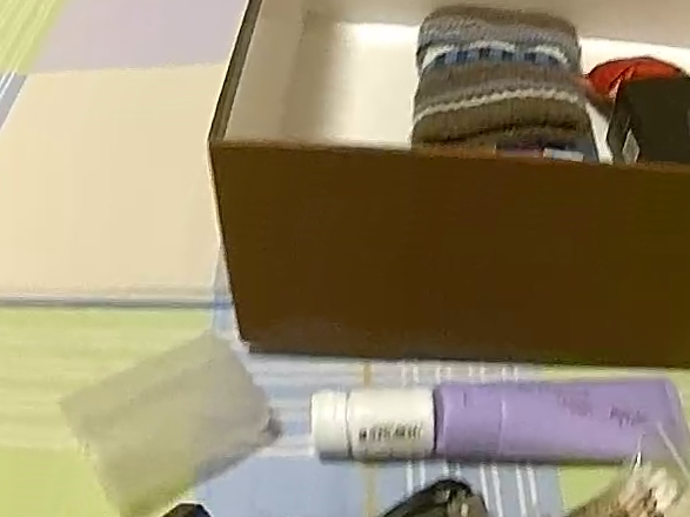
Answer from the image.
For a robot that picked up the striped knitted sock, which way would it carry it to reach the large brown box at (375,244), left or right in the frame?
[A] right [B] left
B
If the fingers spread to 0.02 m, is the purple tube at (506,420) narrow enough for them?
[A] No [B] Yes
A
If the robot picked up the purple tube, which horizontal direction would it need to carry it to reach the large brown box at (375,244)?
[A] left [B] right
A
Direction in the image for moving the large brown box at (375,244) to the purple tube? Select up or down.
[A] up [B] down
B
Hey, in this wrist-cam shot, is the striped knitted sock down or up from the large brown box at (375,244)?
[A] down [B] up
B
